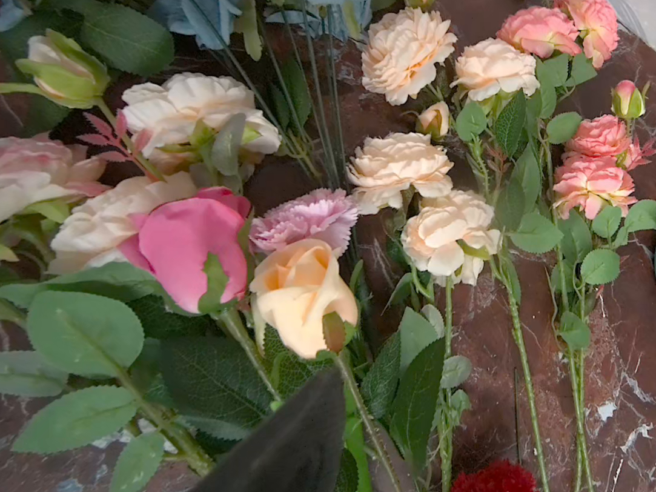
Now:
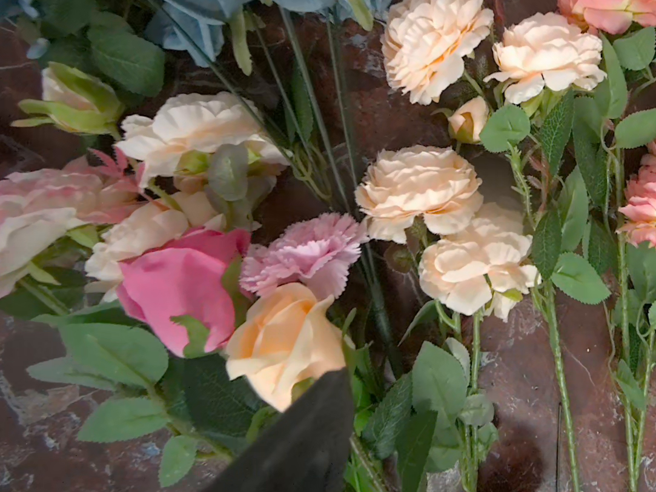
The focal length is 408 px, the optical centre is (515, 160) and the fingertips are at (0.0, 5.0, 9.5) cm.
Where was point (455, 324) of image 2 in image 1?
[429, 294]
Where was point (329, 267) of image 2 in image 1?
[332, 229]
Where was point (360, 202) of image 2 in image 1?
[354, 176]
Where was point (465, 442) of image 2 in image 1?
[441, 408]
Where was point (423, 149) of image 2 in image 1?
[408, 133]
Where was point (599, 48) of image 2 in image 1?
[534, 65]
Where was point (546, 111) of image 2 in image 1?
[498, 111]
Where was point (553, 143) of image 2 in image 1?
[508, 131]
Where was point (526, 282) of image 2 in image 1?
[492, 245]
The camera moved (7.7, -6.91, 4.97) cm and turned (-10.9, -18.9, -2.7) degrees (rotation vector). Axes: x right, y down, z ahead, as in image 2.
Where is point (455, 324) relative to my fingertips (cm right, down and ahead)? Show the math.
Match in image 1: (429, 294)
Lens distortion: small
With the camera's turn undone = (429, 294) rotated by (10.9, 18.9, 2.7) degrees = (562, 209)
Parallax in y = 209 - 324 = -115 px
Pixels from centre = 209 - 160 = 49 px
Depth = (focal length · move down - pixels from centre · move ahead) / parallax = (408 · (-6.91) - 49 · 4.97) / (-115) = (-2819.28 - 243.53) / (-115) = -3062.81 / (-115) = 26.6 cm
Right of the camera ≈ -3.9 cm
Down from the camera ≈ 10.1 cm
Offset = (right, down, depth) - fingertips = (-3.9, 10.1, 26.6) - (0.0, 5.0, 9.5) = (-3.9, 5.1, 17.1) cm
Would the fingertips close on that exact spot? no
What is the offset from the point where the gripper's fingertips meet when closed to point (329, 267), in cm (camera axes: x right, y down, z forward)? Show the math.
Match in image 1: (332, 229)
Lens distortion: small
With the camera's turn undone = (332, 229) rotated by (10.9, 18.9, 2.7) degrees = (478, 143)
Parallax in x = 478 - 329 = 149 px
Pixels from centre = 478 - 515 = -37 px
Depth = (focal length · move right - pixels from centre · move ahead) / parallax = (408 · 7.7 - (-37) · 4.97) / 149 = (3141.6 - (-183.89)) / 149 = 3325.49 / 149 = 22.3 cm
Right of the camera ≈ -10.2 cm
Down from the camera ≈ 5.5 cm
Offset = (right, down, depth) - fingertips = (-10.2, 5.5, 22.3) - (0.0, 5.0, 9.5) = (-10.2, 0.5, 12.8) cm
Would the fingertips close on that exact spot? no
